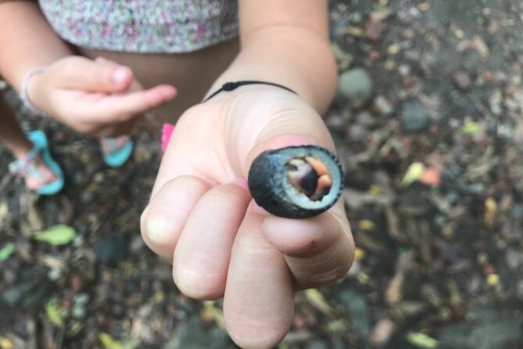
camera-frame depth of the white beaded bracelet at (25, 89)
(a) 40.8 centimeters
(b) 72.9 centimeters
(b)

